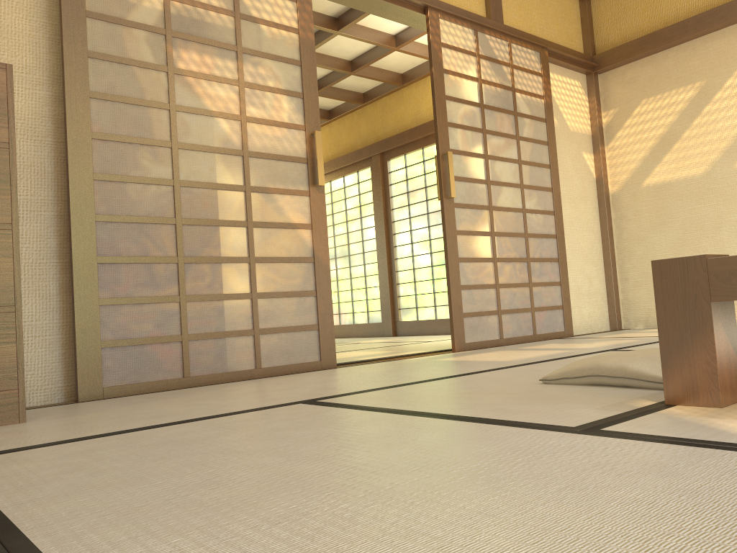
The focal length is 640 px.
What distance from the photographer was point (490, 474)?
101 centimetres

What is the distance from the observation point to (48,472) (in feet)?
4.16

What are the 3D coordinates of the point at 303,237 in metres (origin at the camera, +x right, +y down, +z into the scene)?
(-0.35, -0.21, 3.41)

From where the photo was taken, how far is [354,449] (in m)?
1.28

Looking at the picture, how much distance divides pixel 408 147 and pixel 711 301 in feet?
20.2

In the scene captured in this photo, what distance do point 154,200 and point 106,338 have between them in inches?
25.7

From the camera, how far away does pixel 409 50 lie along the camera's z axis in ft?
21.2

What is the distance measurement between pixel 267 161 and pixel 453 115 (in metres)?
1.52

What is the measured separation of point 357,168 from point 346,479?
7309 mm

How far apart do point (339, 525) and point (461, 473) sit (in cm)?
29

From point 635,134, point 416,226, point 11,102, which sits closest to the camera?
point 11,102

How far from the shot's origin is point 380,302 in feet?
25.7

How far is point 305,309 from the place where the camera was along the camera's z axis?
3.37m

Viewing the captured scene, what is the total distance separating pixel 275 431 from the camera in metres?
1.55

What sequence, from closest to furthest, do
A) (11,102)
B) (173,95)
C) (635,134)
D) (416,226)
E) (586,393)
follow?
(586,393) < (11,102) < (173,95) < (635,134) < (416,226)

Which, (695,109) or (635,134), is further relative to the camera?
(635,134)

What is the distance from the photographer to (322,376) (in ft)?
9.79

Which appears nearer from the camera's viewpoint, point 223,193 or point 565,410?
point 565,410

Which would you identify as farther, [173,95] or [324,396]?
[173,95]

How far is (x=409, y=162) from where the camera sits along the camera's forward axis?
745 cm

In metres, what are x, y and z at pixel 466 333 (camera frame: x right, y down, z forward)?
(0.64, 0.37, 4.15)

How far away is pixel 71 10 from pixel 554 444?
2.68 meters

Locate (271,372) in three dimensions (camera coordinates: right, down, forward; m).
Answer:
(-0.49, 0.48, 3.20)
